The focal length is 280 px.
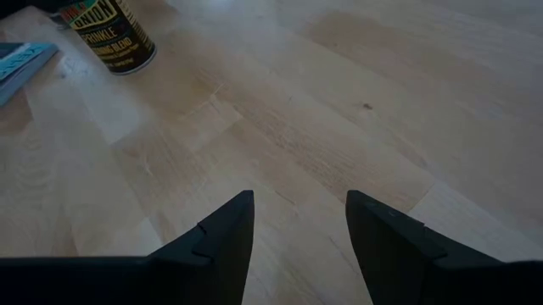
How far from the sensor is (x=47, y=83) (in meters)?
0.270

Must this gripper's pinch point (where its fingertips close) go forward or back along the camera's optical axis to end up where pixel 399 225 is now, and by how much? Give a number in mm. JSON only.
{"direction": "back", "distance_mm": 36}

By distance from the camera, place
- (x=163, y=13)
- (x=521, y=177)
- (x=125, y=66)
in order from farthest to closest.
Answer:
(x=163, y=13) > (x=125, y=66) > (x=521, y=177)

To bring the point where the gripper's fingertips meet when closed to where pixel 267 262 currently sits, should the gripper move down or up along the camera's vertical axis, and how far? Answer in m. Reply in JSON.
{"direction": "down", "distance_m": 0.036}

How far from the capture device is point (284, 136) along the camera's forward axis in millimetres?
177

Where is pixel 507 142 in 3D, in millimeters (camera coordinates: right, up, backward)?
(125, 6, -145)

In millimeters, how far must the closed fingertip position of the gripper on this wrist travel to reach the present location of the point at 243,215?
33

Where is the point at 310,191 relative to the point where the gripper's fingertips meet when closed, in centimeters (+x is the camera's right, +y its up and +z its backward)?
(1.0, -0.2, -4.3)

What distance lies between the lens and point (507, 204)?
0.422 ft

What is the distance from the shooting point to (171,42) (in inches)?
10.45

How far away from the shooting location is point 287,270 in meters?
0.133

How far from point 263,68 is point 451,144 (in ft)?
0.460

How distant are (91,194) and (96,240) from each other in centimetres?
3.5

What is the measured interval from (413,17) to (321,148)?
0.141 m

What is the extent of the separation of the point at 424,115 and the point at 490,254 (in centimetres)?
8.1

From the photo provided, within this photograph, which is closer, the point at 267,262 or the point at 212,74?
the point at 267,262

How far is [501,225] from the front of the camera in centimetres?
12.4

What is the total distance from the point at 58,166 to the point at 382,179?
227 mm

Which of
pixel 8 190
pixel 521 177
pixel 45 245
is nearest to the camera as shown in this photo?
pixel 521 177

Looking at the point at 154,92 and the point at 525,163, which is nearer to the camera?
the point at 525,163

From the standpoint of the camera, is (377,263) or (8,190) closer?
(377,263)

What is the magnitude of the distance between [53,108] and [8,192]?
84 millimetres

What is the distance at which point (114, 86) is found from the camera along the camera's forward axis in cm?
24.4

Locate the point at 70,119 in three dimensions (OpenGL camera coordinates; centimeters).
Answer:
(-17.2, 2.9, -23.1)

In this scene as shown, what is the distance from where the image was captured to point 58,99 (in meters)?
0.251

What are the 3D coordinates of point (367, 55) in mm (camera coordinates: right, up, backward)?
(70, 72, -201)

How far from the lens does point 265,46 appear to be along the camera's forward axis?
0.232 m
